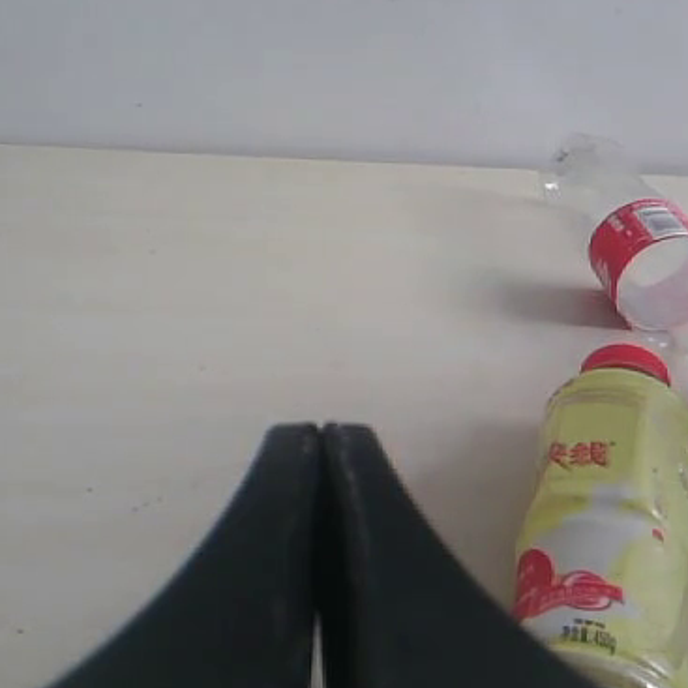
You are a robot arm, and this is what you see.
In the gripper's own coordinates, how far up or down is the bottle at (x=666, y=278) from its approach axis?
Down 4.6 in
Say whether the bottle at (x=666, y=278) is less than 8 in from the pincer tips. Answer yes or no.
No
